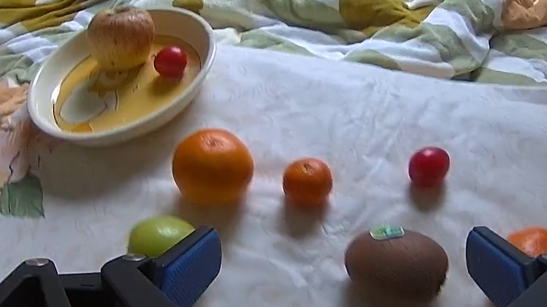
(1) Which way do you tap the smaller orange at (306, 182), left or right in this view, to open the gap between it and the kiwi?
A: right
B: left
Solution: B: left
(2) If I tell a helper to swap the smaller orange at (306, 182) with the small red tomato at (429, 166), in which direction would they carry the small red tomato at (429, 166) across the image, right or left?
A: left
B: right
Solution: A: left
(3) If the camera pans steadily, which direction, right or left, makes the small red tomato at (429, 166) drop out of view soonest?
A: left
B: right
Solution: A: left
